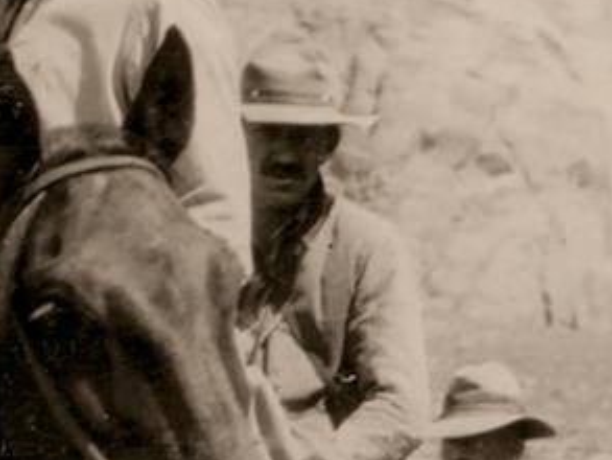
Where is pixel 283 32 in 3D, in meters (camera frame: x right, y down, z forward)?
(-0.66, -5.62, 77.55)

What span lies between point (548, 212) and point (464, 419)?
224ft

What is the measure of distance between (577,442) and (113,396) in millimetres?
38308

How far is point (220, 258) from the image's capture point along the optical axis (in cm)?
339

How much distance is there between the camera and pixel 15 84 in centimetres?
375

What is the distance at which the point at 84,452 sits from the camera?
3405 mm

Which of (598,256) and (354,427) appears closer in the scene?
(354,427)

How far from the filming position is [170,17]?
3.89 m

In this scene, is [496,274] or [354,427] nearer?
[354,427]

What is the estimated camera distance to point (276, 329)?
622cm

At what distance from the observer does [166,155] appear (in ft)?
12.3

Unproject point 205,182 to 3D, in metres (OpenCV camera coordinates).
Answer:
(-0.14, -0.07, 3.84)

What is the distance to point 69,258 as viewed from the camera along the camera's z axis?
3.33m

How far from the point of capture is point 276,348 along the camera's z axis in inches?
246

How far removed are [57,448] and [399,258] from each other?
2844 millimetres

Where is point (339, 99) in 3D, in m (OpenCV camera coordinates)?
(0.08, -0.31, 6.46)

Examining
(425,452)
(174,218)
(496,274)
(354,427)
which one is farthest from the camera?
(496,274)

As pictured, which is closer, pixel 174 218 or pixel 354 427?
pixel 174 218

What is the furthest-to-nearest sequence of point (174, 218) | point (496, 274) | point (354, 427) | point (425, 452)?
point (496, 274) > point (425, 452) > point (354, 427) > point (174, 218)

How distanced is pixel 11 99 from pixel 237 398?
642 mm

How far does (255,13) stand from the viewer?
262 ft

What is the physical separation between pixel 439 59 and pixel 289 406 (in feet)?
244

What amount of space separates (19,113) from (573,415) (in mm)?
41947
